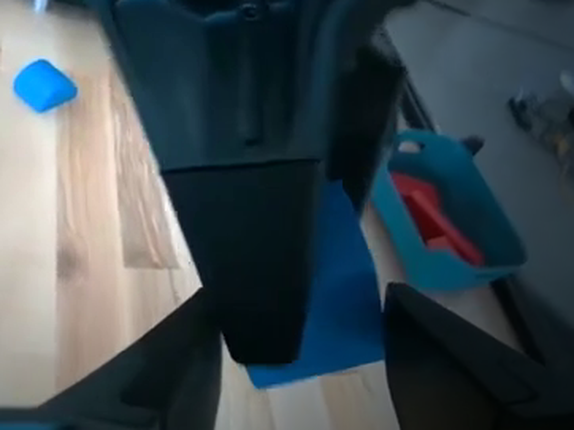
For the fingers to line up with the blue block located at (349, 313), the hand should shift one centimetre right.
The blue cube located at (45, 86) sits thirty-five centimetres from the gripper's fingertips.
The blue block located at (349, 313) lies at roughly ten centimetres from the camera.
